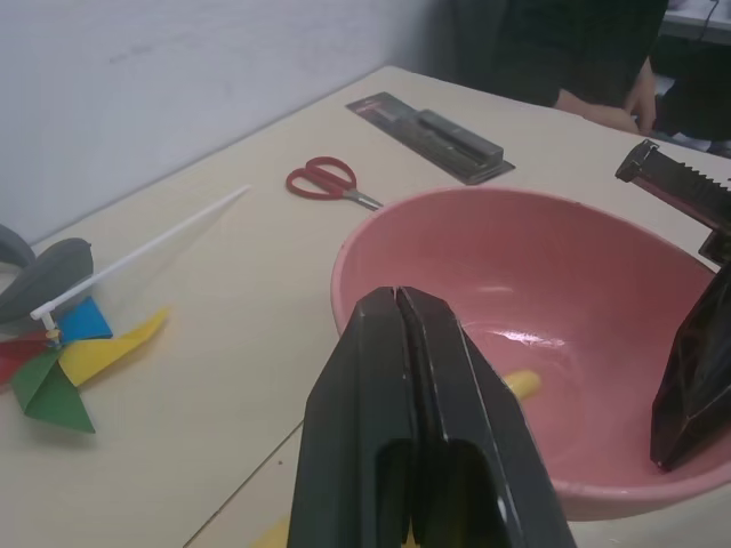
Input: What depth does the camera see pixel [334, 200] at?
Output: 0.556 meters.
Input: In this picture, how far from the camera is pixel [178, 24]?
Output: 0.553 meters.
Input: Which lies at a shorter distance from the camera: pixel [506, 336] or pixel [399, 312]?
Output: Pixel [399, 312].
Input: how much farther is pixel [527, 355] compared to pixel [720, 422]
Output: 0.074 meters.
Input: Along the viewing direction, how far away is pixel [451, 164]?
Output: 0.619 meters.
